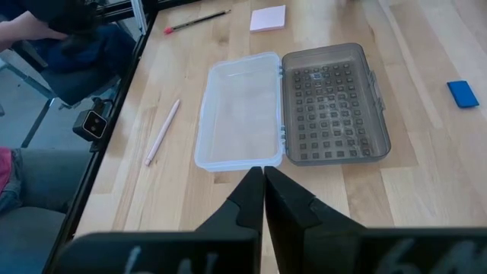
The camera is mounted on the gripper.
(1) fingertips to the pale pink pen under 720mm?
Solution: Yes.
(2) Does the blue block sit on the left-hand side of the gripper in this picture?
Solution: No.
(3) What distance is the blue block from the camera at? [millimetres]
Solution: About 360mm.
